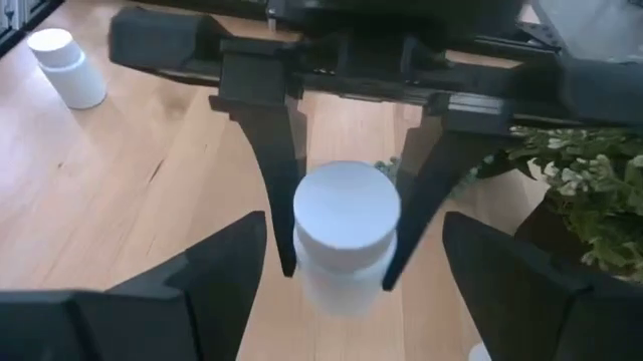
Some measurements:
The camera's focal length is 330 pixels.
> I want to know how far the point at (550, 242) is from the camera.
0.26 meters
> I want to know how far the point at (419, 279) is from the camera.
0.28 meters
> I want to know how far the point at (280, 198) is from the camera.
0.13 meters
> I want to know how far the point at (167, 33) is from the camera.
0.11 meters
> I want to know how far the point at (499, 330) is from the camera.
0.08 meters
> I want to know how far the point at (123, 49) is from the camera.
0.11 meters
